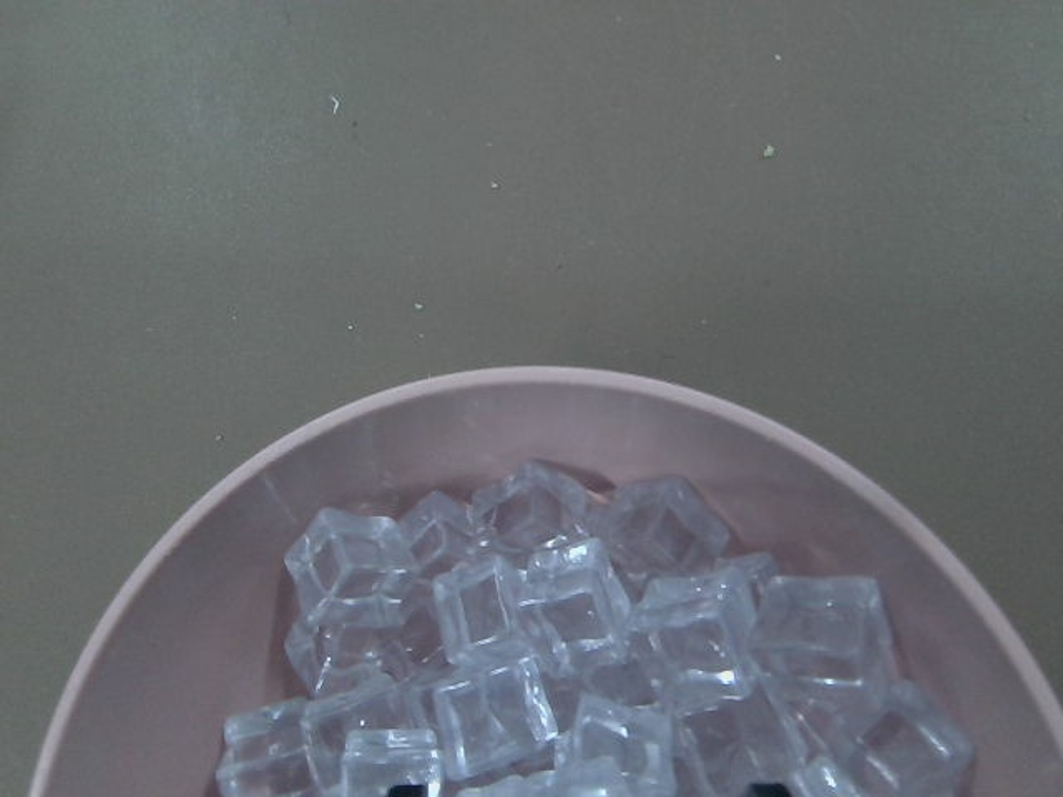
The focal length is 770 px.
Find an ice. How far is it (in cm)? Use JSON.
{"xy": [492, 709], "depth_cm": 17.8}
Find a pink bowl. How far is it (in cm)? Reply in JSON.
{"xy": [183, 655], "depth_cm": 17.7}
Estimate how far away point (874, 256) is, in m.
0.245
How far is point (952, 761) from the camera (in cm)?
15.8
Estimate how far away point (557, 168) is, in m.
0.266
